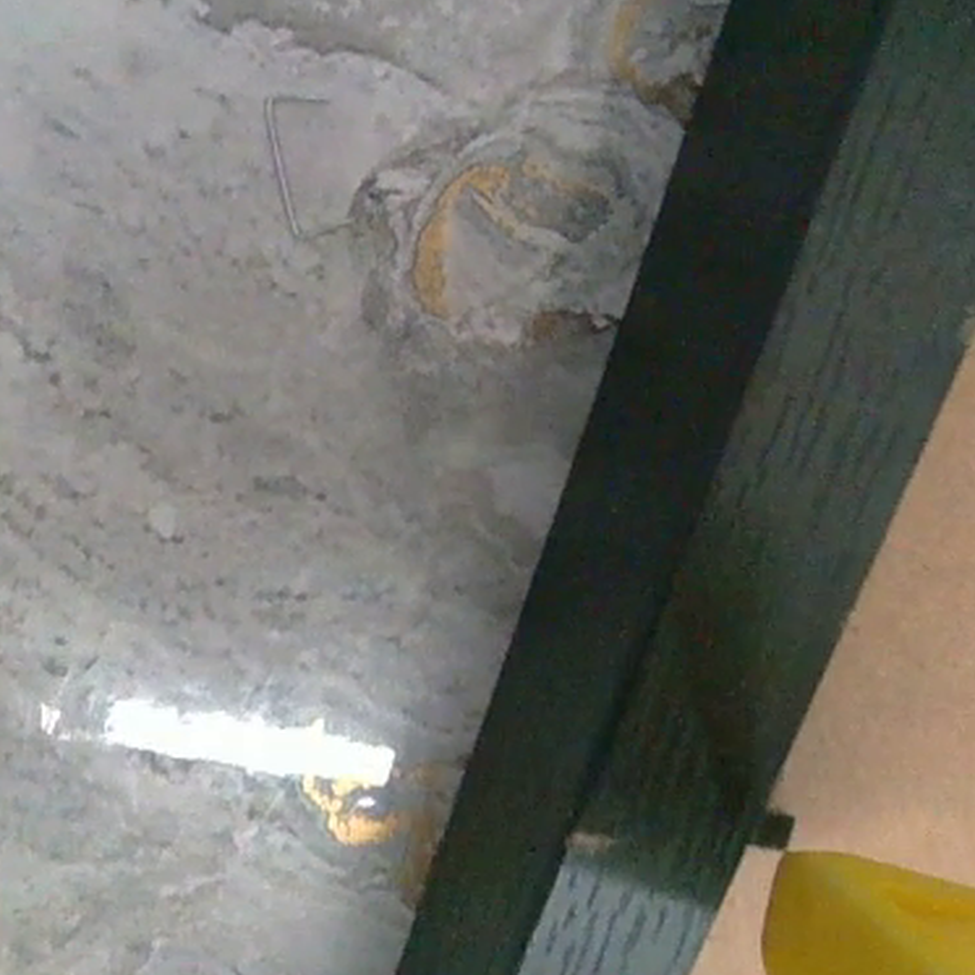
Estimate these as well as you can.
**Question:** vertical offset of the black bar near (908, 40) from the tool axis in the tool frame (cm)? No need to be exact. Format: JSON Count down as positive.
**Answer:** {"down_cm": -7}

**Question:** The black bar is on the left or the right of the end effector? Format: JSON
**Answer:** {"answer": "right"}

